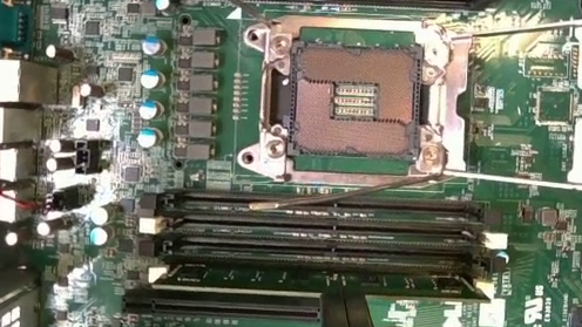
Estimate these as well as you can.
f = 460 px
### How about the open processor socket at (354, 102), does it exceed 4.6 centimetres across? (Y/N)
Y

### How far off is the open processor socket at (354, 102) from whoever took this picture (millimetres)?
around 212 millimetres

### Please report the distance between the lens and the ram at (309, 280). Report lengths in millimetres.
around 195 millimetres

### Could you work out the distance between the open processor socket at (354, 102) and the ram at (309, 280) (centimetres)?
around 8.1 centimetres

